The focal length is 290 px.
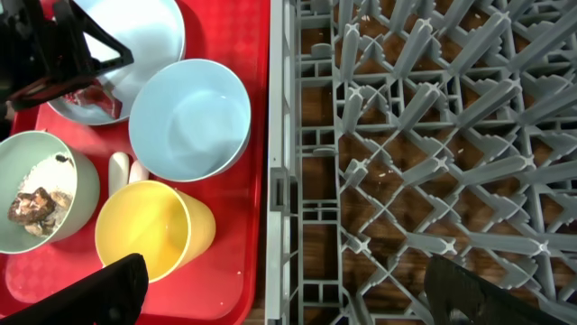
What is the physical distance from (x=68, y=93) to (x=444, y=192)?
377mm

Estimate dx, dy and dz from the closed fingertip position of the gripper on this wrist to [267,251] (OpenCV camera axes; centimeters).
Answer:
(-1.2, 2.3, 9.4)

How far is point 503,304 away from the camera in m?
0.06

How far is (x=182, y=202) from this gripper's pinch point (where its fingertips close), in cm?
15.0

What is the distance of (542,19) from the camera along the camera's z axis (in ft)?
0.92

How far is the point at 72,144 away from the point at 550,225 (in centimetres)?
48.6

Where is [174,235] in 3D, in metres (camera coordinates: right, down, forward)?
(-0.113, 0.075, 0.297)

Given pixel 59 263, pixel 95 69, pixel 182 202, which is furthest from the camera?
pixel 59 263

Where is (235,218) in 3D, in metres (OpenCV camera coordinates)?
(-0.050, 0.056, 0.294)

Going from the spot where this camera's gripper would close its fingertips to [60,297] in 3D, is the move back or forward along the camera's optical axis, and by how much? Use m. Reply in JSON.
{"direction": "back", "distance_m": 0.031}

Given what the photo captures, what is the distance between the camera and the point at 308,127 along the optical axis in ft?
0.94

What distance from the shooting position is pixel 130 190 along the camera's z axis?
0.23 meters

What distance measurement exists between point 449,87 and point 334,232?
0.18m

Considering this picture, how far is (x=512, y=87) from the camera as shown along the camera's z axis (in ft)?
0.64

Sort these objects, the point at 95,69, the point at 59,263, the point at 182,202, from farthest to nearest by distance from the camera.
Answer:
the point at 59,263
the point at 95,69
the point at 182,202

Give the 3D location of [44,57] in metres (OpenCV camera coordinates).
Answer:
(-0.187, -0.081, 0.225)

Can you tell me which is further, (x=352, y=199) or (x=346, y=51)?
(x=352, y=199)

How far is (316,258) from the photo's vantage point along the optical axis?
27.3 centimetres

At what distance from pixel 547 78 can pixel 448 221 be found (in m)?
0.15

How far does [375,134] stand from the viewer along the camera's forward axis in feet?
0.94

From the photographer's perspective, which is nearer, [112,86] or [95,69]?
[95,69]

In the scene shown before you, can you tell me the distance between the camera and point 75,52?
0.24 metres

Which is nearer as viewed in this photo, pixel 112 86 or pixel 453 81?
pixel 453 81

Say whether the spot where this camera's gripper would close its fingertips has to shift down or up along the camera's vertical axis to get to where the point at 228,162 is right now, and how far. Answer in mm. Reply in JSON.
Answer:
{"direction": "up", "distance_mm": 34}

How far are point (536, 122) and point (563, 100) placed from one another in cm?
3.8

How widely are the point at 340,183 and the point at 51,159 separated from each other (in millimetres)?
317

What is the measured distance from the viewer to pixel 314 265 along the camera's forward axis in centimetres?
27.2
